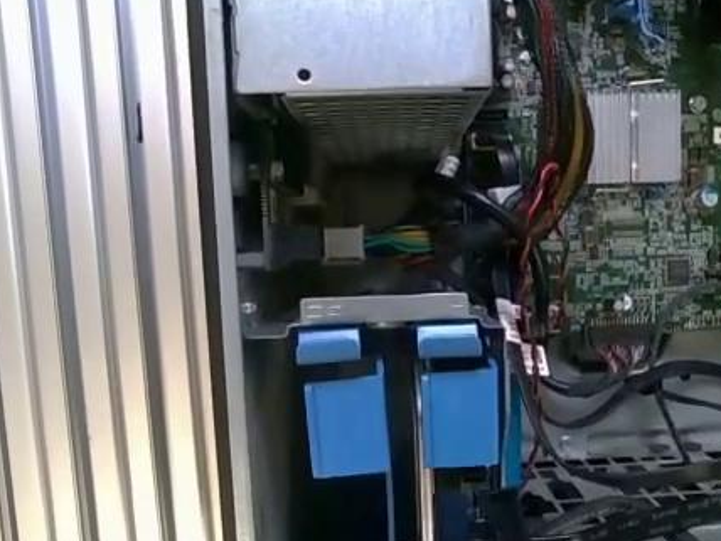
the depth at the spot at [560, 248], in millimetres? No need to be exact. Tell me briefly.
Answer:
Looking through the camera, the spot at [560, 248] is about 306 mm away.
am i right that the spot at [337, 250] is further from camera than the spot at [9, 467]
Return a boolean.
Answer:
false
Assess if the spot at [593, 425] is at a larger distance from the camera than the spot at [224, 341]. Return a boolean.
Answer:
true
